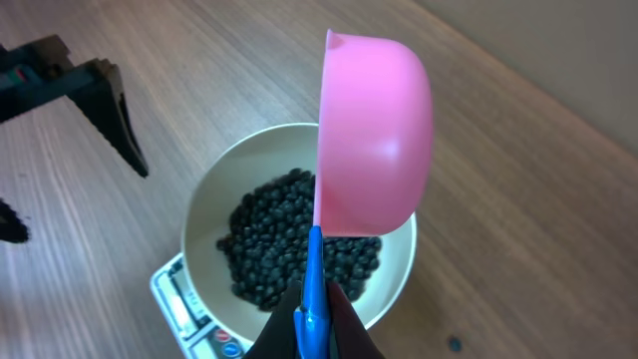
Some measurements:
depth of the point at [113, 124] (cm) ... 19.7
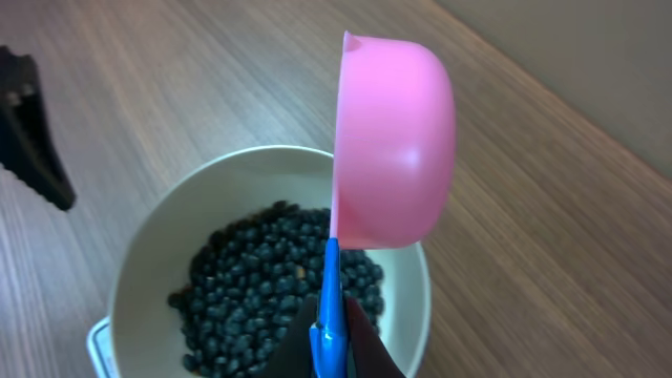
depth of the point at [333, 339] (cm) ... 6.8
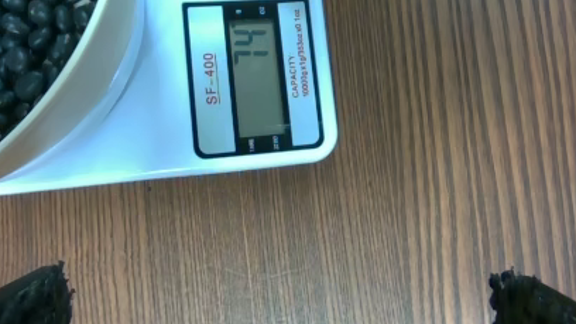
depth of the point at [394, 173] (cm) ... 22.0
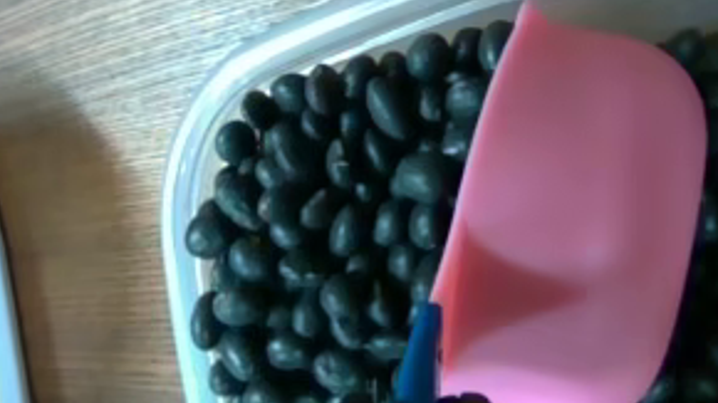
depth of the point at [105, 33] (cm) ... 29.1
